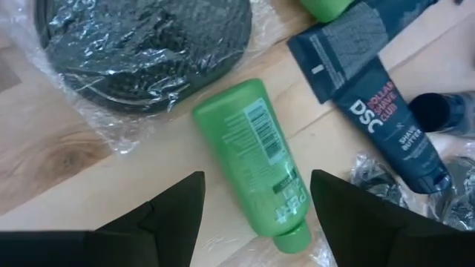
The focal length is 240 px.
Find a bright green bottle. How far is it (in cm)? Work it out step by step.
Location: (256, 167)
Edges: (230, 184), (293, 157)
Size in the image = √((293 − 230)² + (184 − 157)²) = 69 px
Real size ≈ 3.5 cm
Distance = focal length × real size / size in the image = 240 × 3.5 / 69 = 12.2 cm
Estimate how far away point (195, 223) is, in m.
0.089
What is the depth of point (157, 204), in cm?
7.2
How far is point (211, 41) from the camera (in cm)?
11.7
